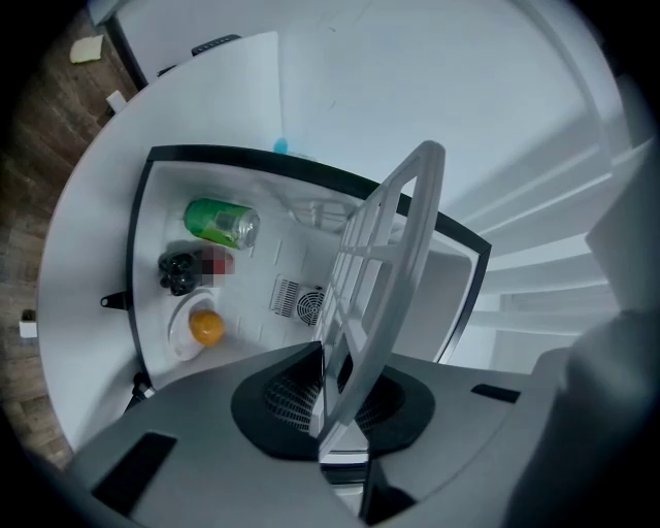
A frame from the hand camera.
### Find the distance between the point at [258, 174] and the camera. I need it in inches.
Roughly 4.5 inches.

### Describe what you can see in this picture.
A gripper holds a white grid-like rack over an open, dark-rimmed white container with a green bottle, a dark cluster that looks like grapes, a blurred-out red item, and a round orange item on a white plate.

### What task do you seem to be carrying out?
I seem to be moving a white rack into or out of a container that holds food and drink.

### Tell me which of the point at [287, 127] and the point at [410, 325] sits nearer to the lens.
The nearer one is the point at [410, 325].

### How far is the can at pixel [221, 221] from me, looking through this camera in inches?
About 7.1 inches from the camera.

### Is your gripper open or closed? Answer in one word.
Closed

